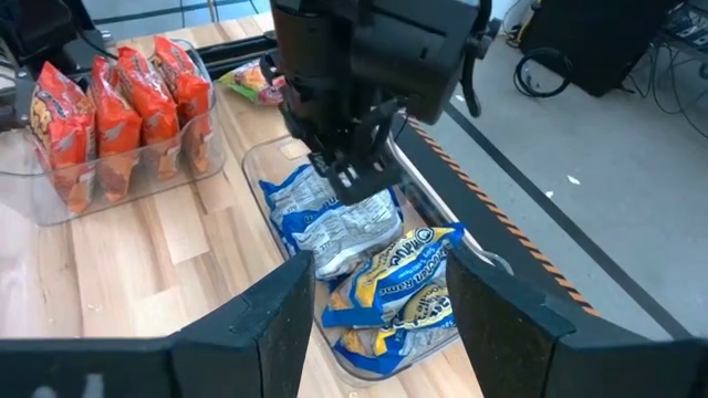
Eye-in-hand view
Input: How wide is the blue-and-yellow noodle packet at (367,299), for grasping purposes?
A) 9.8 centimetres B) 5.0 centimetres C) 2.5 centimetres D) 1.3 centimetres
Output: B
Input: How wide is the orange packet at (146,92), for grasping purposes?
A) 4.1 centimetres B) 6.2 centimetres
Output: A
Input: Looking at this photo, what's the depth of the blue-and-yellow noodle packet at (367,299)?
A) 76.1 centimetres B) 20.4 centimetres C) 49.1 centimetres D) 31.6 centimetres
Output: D
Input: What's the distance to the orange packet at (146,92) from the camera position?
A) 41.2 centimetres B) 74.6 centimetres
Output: A
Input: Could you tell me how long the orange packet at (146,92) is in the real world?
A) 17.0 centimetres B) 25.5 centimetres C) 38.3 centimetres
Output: A
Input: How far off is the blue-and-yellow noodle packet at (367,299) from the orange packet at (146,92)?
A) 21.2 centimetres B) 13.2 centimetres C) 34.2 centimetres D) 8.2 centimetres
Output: C
